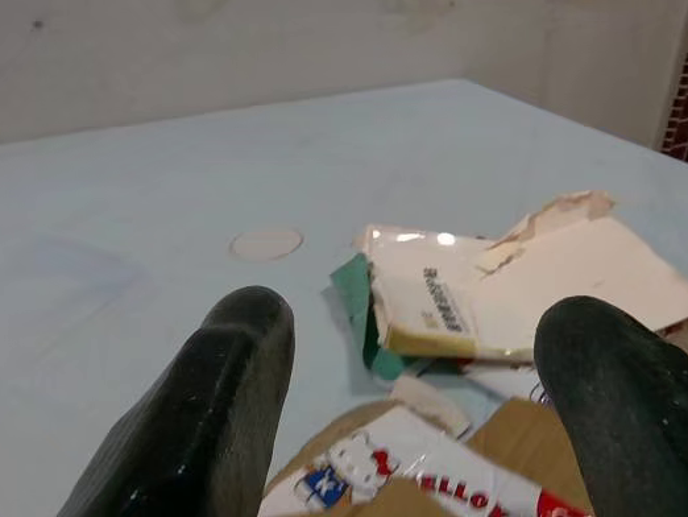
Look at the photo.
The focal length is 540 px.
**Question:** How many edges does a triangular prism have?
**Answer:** Nine edges.

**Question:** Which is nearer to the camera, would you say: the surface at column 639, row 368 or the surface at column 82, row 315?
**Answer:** The surface at column 639, row 368.

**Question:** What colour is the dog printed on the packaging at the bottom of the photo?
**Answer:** It's a white cat, not a dog.

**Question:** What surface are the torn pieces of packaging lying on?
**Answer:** A flat, pale blue surface.

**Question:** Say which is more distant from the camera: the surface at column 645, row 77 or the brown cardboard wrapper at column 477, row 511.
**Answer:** The surface at column 645, row 77.

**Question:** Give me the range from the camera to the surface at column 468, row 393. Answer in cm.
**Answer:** 23.6 cm.

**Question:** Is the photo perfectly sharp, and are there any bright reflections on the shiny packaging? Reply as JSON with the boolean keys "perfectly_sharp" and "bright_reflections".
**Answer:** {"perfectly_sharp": false, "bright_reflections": true}

